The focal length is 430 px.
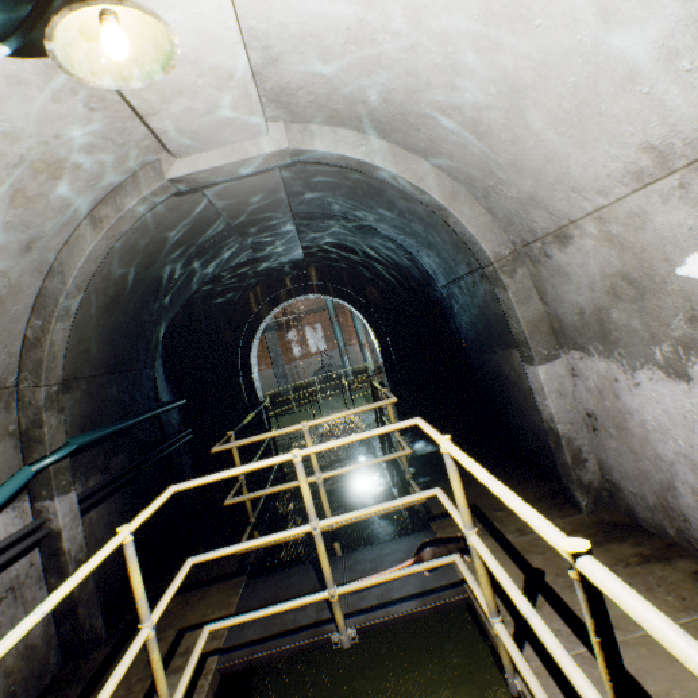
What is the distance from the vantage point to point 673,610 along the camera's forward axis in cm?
257

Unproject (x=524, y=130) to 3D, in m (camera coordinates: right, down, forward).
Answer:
(1.06, -1.34, 2.57)

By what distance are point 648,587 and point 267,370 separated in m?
22.9

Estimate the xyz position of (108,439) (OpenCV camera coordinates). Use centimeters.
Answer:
(-272, 100, 485)

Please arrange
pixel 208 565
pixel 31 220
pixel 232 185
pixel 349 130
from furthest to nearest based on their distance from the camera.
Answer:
pixel 208 565 → pixel 232 185 → pixel 349 130 → pixel 31 220

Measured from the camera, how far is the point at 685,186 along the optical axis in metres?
1.99

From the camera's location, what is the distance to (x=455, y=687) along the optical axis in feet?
12.1

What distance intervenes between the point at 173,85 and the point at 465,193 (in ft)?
7.85

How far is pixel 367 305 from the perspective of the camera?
1075cm

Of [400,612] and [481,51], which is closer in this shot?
[481,51]

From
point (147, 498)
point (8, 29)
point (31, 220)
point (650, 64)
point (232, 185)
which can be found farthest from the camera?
point (147, 498)

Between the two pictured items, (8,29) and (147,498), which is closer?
(8,29)

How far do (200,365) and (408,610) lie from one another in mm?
7935

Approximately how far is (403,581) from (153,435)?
4060 millimetres

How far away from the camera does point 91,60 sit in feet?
5.48

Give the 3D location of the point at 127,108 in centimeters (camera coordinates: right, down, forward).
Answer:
(-154, -168, 281)

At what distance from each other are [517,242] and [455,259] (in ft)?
4.73

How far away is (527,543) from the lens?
3.56 metres

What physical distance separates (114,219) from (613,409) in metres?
4.20

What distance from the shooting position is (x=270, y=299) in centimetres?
1063

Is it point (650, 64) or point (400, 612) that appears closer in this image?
point (650, 64)

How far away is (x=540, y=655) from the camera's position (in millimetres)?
2498

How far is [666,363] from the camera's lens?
2.59m
